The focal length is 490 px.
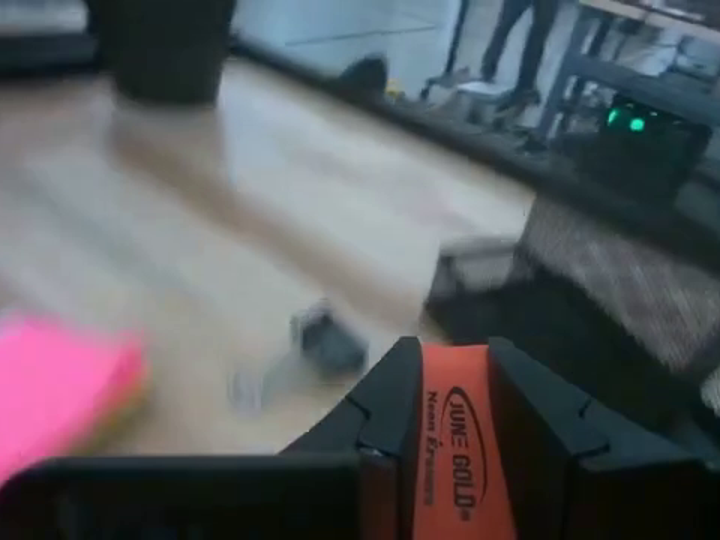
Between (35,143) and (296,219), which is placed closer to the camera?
(296,219)

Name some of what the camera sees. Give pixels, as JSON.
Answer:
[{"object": "black mesh organizer", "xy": [630, 293]}]

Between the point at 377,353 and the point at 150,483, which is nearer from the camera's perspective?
the point at 150,483

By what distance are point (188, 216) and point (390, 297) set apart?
0.423 ft

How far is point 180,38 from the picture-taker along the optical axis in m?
0.373

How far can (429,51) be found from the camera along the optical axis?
348.6 centimetres

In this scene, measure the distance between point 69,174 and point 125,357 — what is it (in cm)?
18.2

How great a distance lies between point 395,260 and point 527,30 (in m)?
3.133

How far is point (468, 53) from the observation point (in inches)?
127.09

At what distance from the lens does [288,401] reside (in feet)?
0.662

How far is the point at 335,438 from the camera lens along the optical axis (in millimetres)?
63

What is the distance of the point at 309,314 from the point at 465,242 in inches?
4.97

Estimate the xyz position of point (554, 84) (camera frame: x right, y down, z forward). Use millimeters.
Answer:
(1187, -1131, 2866)

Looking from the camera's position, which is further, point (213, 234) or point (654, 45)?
point (654, 45)

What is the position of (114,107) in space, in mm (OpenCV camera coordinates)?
(-189, -126, 396)

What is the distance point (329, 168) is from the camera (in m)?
0.372

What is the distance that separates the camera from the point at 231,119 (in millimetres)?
415

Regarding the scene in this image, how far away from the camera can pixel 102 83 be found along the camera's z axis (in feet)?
1.405
